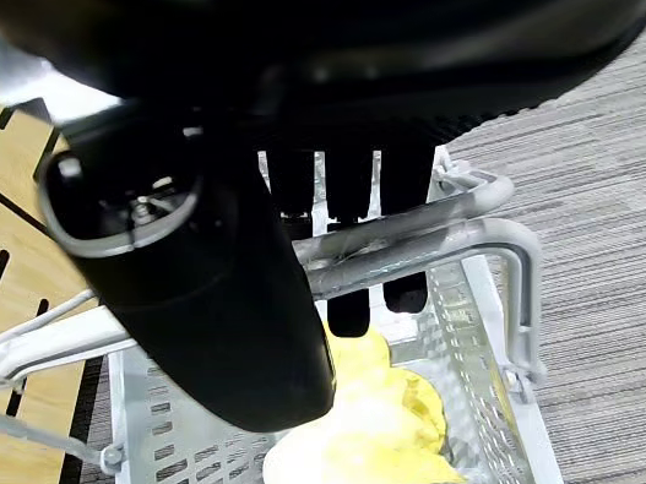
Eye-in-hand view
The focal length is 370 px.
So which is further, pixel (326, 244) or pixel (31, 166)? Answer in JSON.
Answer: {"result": "pixel (31, 166)"}
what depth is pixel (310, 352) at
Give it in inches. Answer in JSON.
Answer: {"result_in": 3.6}
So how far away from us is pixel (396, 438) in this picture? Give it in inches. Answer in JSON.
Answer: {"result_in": 13.7}
